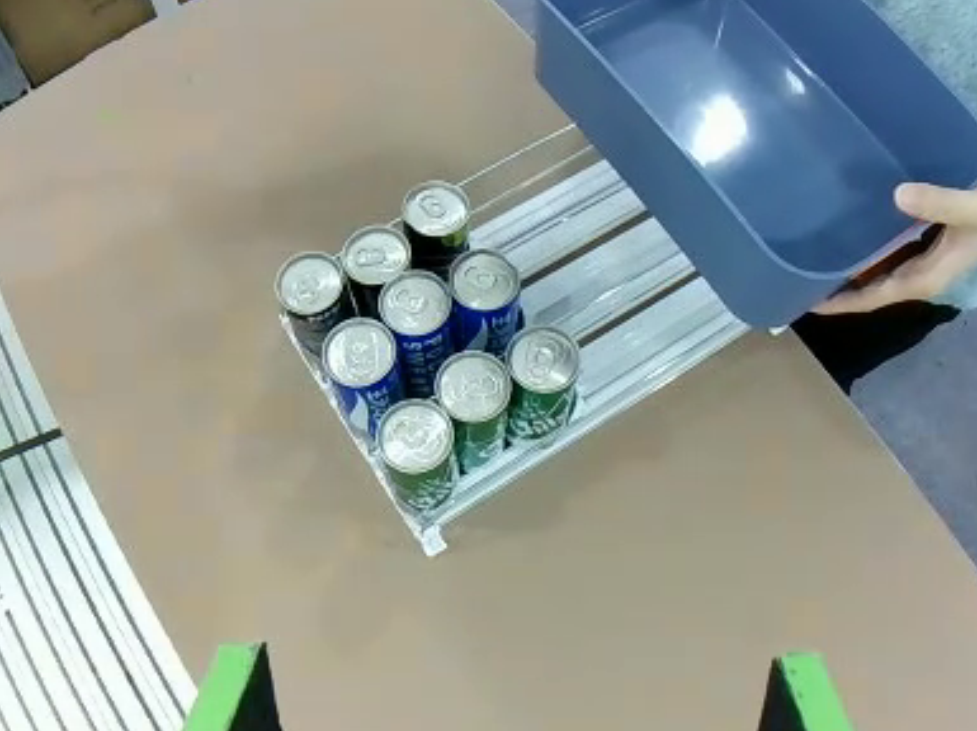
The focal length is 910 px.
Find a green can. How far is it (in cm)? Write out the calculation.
Position in the image: (414, 432)
Edge pixels: (382, 459), (453, 454)
Span in pixels = sqrt((453 - 382)^2 + (459 - 454)^2) = 71 px
Physical span: about 4.8 cm
Depth = focal length * physical span / span in pixels = 910 * 4.8 / 71 = 61.5 cm
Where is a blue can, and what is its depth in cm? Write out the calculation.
Position in the image: (359, 354)
Edge pixels: (335, 389), (397, 364)
Span in pixels = sqrt((397 - 335)^2 + (389 - 364)^2) = 67 px
Physical span: about 4.6 cm
Depth = focal length * physical span / span in pixels = 910 * 4.6 / 67 = 62.5 cm
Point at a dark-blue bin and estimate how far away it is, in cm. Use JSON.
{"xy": [752, 100], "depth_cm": 60.4}
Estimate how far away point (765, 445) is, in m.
0.753
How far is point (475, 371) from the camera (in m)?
0.622
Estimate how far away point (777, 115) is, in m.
0.599
